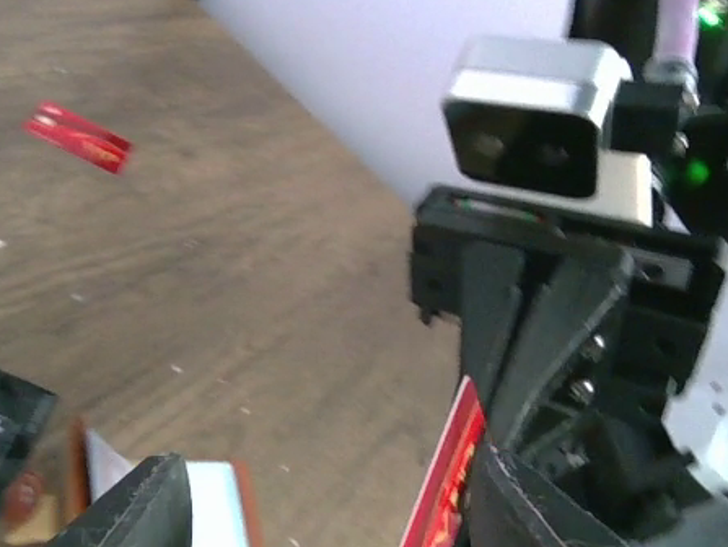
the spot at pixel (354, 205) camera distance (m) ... 0.737
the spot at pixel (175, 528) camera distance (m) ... 0.085
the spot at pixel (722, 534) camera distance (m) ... 0.726
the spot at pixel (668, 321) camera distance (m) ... 0.210
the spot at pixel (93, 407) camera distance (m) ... 0.393
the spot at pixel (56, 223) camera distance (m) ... 0.466
